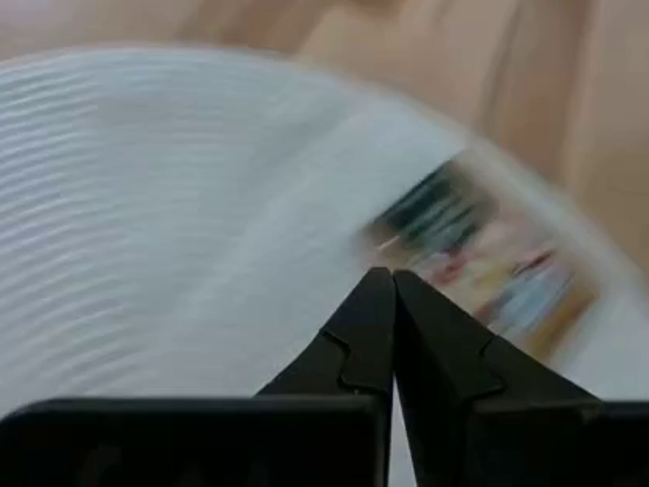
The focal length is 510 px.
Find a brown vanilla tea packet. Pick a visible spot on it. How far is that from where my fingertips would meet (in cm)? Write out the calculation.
Where the fingertips would meet: at (399, 297), depth ≈ 11.0 cm
Brown vanilla tea packet: at (451, 234), depth ≈ 20.5 cm
Forward = object depth - fingertip depth = 20.5 - 11.0 = 9.5 cm
Right of the fingertips ≈ 3.0 cm
Down from the fingertips ≈ -0.9 cm
Total distance = √(forward² + right² + down²) = √(9.5² + 3.0² + (-0.9)²) = 10.0 cm
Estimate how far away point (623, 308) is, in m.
0.20
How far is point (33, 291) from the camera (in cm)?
16.7
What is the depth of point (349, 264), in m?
0.19
